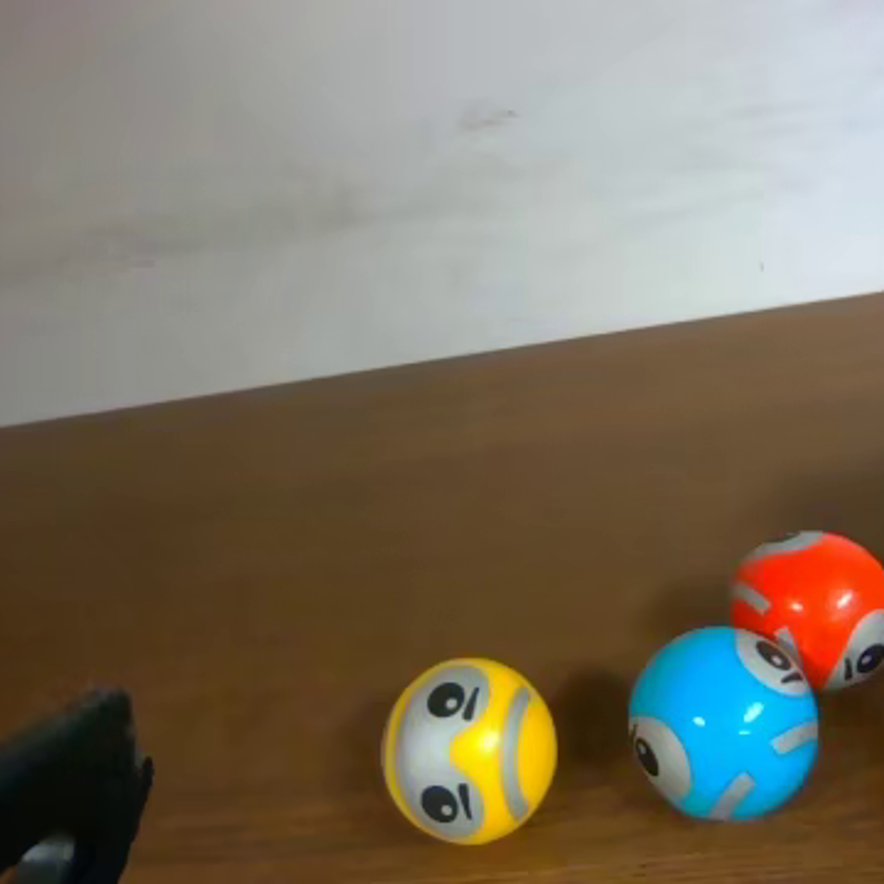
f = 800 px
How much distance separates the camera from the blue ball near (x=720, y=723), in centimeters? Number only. 23.3
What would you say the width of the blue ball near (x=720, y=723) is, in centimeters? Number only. 5.6
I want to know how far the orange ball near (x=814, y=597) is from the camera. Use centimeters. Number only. 27.2
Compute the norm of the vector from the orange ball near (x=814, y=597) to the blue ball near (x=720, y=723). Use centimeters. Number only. 6.4
